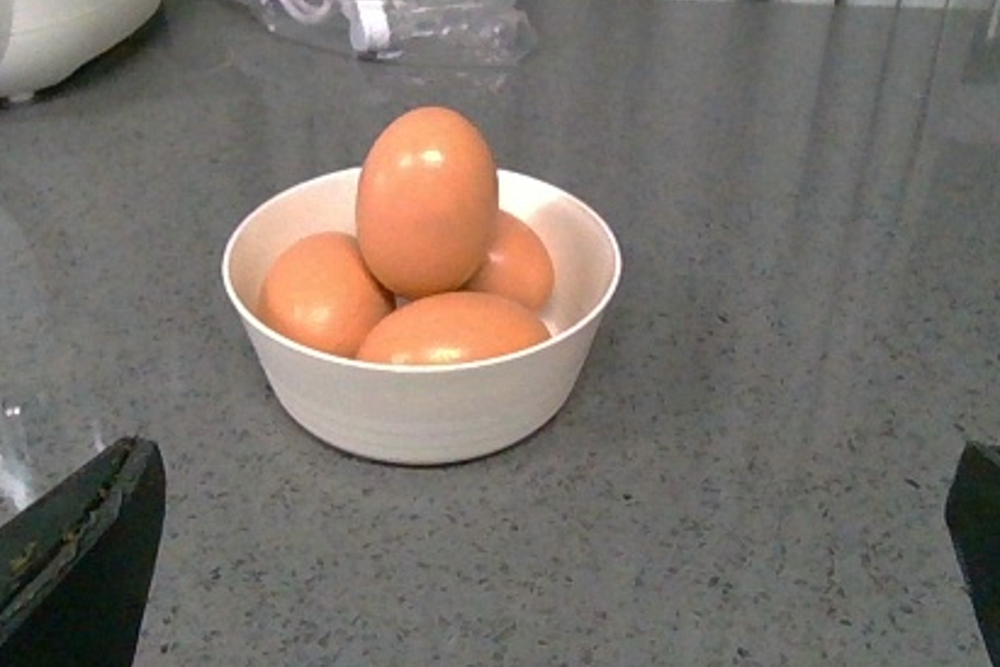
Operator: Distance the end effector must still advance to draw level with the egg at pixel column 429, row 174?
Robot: 17.4 cm
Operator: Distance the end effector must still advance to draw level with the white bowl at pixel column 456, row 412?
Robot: 12.6 cm
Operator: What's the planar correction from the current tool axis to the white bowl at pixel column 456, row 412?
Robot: left by 1.0 cm, down by 9.6 cm
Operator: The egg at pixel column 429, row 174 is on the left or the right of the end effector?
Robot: left
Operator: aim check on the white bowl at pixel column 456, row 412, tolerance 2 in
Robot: no
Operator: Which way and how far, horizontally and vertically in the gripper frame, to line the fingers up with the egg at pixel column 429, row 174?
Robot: left by 1.8 cm, down by 4.9 cm
